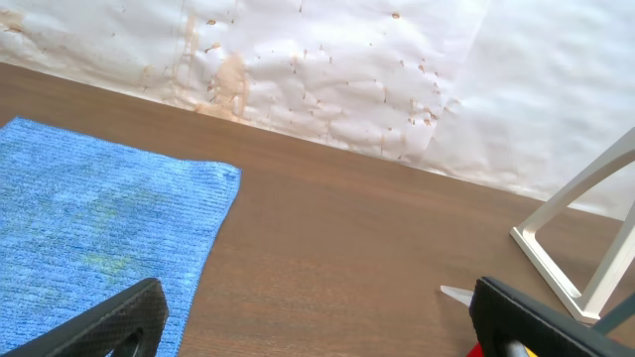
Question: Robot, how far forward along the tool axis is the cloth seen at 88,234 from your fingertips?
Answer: The approach depth from the fingertips to the cloth seen at 88,234 is about 161 millimeters.

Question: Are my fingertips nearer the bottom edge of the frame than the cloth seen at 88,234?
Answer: Yes.

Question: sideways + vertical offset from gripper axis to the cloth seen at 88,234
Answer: The in-plane displacement from the gripper axis to the cloth seen at 88,234 amounts to 220 millimeters to the left and 106 millimeters down.

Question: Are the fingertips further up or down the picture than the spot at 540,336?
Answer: In the picture, the fingertips appear further up.

